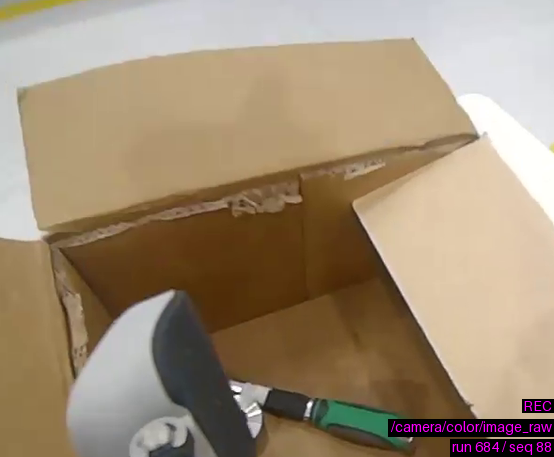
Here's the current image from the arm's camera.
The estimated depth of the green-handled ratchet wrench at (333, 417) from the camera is 344 mm.
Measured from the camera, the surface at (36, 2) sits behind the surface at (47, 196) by 1752 mm.
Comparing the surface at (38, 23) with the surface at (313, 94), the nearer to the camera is the surface at (313, 94).
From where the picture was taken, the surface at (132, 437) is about 88 mm away.
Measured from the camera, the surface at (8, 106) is 1651 mm away.
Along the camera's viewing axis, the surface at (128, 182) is 319 mm out.
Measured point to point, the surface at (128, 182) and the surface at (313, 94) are 146 mm apart.
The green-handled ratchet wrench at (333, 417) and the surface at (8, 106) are 1628 mm apart.
